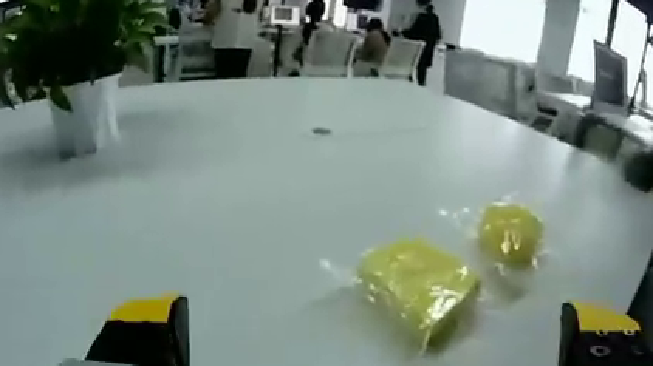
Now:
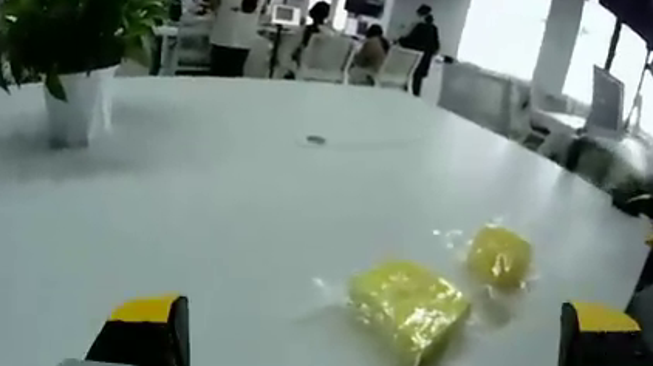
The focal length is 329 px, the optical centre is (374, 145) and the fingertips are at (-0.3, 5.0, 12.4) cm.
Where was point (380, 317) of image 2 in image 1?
[387, 297]
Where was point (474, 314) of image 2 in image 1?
[484, 290]
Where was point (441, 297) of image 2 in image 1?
[449, 275]
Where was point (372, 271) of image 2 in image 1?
[380, 251]
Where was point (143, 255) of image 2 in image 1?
[151, 253]
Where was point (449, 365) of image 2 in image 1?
[460, 342]
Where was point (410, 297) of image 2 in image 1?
[418, 276]
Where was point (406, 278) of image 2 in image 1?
[413, 257]
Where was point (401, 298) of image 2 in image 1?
[408, 277]
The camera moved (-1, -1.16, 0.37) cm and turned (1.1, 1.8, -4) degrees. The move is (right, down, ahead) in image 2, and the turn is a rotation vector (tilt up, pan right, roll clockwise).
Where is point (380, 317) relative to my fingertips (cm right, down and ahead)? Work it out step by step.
Same point in image 1: (387, 297)
Lens distortion: noticeable, but triangulation still works here
Without the rotation = (387, 297) rotated by (-1.1, -1.8, 4) degrees = (366, 305)
Disparity in x = 366 − 380 = -14 px
Pixels from centre = 366 − 374 = -8 px
Depth = (focal length × move right − pixels from centre × move ahead) / disparity = (329 × (-1) − (-8) × 0.37) / (-14) = (-329 − (-2.96)) / (-14) = -326.04 / (-14) = 23.3 cm
Right of the camera ≈ 0.4 cm
Down from the camera ≈ 13.5 cm
From the fingertips = (right, down, depth) − fingertips = (0.4, 13.5, 23.3) − (-0.3, 5.0, 12.4) = (0.7, 8.5, 10.9) cm
Between the fingers? no
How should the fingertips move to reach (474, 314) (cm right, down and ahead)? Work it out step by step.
Same point in image 1: (484, 290)
Lens distortion: too large to triangulate
Estimated depth ≈ 29.2 cm
Right of the camera ≈ 10.1 cm
Down from the camera ≈ 17.2 cm
From the fingertips = (right, down, depth) − fingertips = (10.1, 17.2, 29.2) − (-0.3, 5.0, 12.4) = (10.4, 12.2, 16.8) cm
Between the fingers? no
